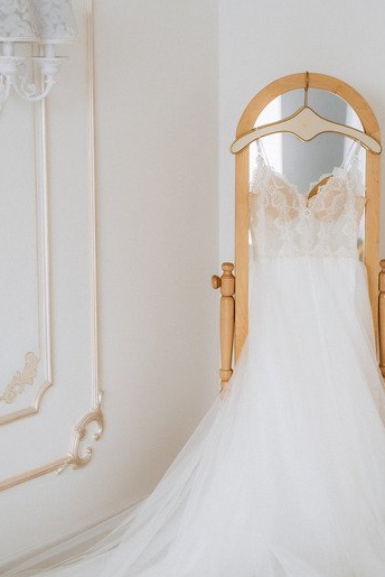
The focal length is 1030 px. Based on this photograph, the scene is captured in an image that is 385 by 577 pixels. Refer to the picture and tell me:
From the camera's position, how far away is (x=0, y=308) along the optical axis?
327cm

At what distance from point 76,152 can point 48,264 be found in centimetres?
40

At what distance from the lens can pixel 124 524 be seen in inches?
136

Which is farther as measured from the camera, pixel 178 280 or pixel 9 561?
pixel 178 280

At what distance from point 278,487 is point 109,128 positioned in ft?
4.53

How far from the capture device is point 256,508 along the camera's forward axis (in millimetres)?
3298

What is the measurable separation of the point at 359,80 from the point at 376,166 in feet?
1.50

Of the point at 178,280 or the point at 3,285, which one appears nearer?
the point at 3,285

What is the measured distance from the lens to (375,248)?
364 centimetres

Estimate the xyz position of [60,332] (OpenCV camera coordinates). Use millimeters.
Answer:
(-448, 149, 3526)

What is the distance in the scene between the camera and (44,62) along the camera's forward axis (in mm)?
3215

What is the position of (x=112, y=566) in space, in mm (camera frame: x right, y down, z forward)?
(-248, 859, 3191)

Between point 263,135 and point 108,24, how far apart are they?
0.67 m

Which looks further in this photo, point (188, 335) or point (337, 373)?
point (188, 335)

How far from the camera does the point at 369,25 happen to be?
12.7ft

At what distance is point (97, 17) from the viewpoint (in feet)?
11.8

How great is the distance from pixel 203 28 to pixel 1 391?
1.73 meters

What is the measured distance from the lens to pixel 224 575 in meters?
3.17

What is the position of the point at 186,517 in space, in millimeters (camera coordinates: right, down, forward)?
(-20, 731, 3303)

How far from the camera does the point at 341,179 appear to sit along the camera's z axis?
11.8ft

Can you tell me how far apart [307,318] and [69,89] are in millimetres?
1115
